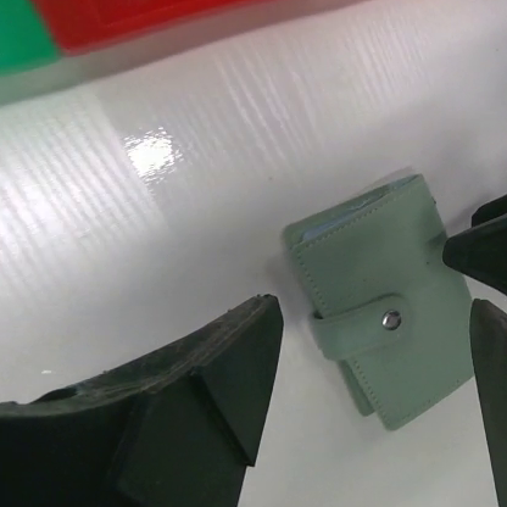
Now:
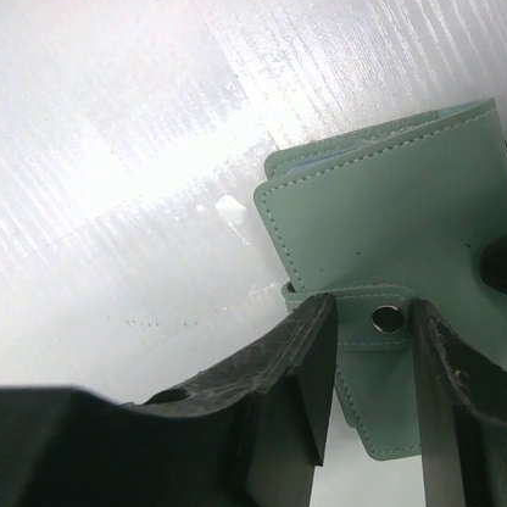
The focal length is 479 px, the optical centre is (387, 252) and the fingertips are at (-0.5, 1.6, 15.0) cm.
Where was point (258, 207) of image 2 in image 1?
[293, 263]
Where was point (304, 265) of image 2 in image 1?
[329, 297]
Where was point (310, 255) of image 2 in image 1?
[333, 289]
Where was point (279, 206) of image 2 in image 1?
[310, 258]
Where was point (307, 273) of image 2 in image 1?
[332, 303]
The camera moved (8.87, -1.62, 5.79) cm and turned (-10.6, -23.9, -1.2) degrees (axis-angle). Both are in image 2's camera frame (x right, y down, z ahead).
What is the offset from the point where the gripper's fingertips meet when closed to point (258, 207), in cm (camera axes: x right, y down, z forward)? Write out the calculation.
Same point in image 1: (293, 263)
Lens distortion: small
With the camera's turn undone = (293, 263) rotated by (10.6, 23.9, 1.2) degrees = (497, 172)
Parallax in x = 497 - 258 = 239 px
Pixels from centre = 497 - 387 = 110 px
Depth = (focal length * move right - pixels from centre * move ahead) / parallax = (479 * 8.87 - 110 * 5.79) / 239 = (4248.73 - 636.9) / 239 = 3611.83 / 239 = 15.1 cm
Right of the camera = (x - centre x) * depth / focal length = (258 - 387) * 15.1 / 479 = -4.1 cm
Down from the camera = (y - centre y) * depth / focal length = (207 - 252) * 15.1 / 479 = -1.4 cm
Offset = (right, down, depth) - fingertips = (-4.1, -1.4, 15.1) - (-0.5, 1.6, 15.0) = (-3.6, -3.0, 0.1) cm
Between the fingers? no
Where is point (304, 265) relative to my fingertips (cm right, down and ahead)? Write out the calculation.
Same point in image 1: (329, 297)
Lens distortion: small
With the camera's turn undone = (329, 297) rotated by (10.6, 23.9, 1.2) degrees = (534, 208)
Parallax in x = 534 - 304 = 230 px
Pixels from centre = 534 - 387 = 147 px
Depth = (focal length * move right - pixels from centre * move ahead) / parallax = (479 * 8.87 - 147 * 5.79) / 230 = (4248.73 - 851.13) / 230 = 3397.6 / 230 = 14.8 cm
Right of the camera = (x - centre x) * depth / focal length = (304 - 387) * 14.8 / 479 = -2.6 cm
Down from the camera = (y - centre y) * depth / focal length = (265 - 252) * 14.8 / 479 = 0.4 cm
Offset = (right, down, depth) - fingertips = (-2.6, 0.4, 14.8) - (-0.5, 1.6, 15.0) = (-2.1, -1.2, -0.2) cm
Between the fingers? maybe
